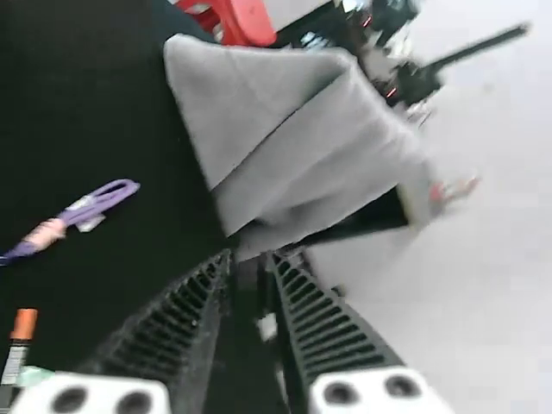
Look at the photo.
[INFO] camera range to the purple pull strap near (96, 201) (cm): 41.4
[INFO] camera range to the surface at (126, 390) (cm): 7.5
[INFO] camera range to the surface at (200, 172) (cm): 55.3
